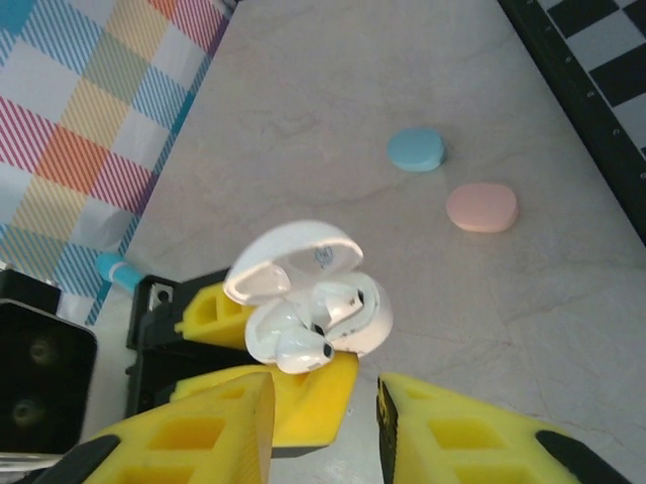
The estimated width of the earbud at x=304, y=350 is 1.7 cm.
The z-distance from the camera to the chessboard is 31.8 cm.
